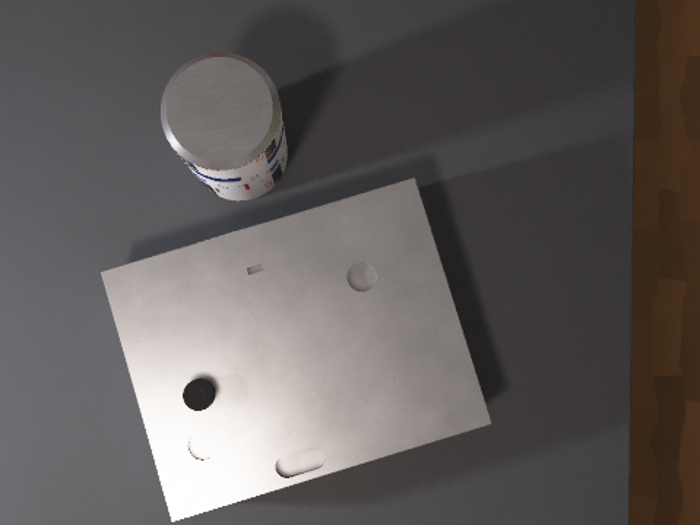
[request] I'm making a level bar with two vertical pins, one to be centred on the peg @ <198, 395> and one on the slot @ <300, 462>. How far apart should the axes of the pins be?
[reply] approximately 74 mm
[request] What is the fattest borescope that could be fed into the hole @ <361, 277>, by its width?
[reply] approximately 18 mm
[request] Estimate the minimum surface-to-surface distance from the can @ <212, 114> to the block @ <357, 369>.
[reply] approximately 24 mm
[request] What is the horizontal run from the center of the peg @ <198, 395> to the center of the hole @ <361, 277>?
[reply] approximately 123 mm
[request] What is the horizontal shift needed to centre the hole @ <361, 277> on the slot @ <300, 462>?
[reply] approximately 120 mm
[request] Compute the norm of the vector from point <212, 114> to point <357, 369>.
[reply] approximately 178 mm
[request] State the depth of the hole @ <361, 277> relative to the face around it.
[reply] approximately 4 mm
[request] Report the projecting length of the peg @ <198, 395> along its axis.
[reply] approximately 8 mm
